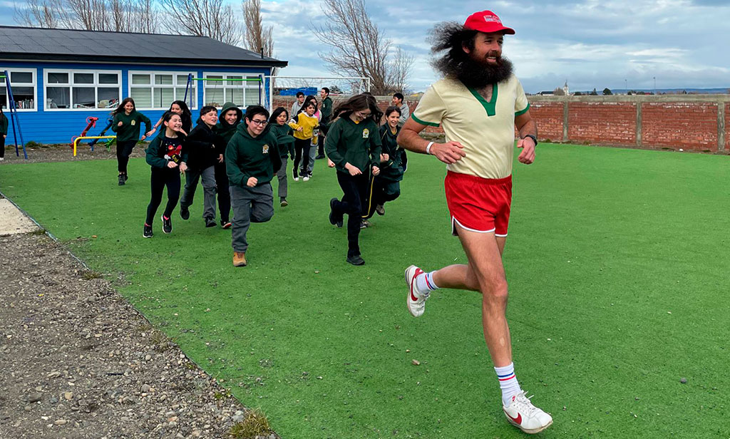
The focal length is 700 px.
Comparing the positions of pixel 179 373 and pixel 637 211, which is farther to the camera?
pixel 637 211

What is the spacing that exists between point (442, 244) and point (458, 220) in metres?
4.26

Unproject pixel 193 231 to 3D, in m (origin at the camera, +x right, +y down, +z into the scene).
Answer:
(-2.14, 0.16, 8.77)

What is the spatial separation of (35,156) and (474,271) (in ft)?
60.1

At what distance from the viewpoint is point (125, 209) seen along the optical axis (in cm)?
1034

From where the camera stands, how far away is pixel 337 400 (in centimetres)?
394

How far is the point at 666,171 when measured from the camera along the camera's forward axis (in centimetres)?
1575

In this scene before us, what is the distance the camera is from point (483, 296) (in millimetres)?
3762

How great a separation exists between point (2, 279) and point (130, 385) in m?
3.06

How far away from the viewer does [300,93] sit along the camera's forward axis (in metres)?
16.3

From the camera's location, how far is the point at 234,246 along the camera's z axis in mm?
7035

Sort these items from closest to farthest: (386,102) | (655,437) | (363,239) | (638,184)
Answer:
1. (655,437)
2. (363,239)
3. (638,184)
4. (386,102)

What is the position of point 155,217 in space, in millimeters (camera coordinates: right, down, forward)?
(-2877, -24, 9648)

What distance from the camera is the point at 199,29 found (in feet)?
167

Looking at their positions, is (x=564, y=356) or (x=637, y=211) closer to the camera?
(x=564, y=356)

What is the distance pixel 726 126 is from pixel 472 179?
65.7 ft

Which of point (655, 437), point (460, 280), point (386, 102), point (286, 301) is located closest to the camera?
point (655, 437)

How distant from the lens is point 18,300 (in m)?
5.88

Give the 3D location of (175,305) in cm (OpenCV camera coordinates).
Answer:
(-153, 70, 571)

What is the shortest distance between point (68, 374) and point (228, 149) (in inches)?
131

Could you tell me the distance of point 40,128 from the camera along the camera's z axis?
23.2 m

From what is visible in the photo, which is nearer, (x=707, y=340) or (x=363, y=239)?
(x=707, y=340)

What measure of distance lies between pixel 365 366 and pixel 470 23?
217 cm
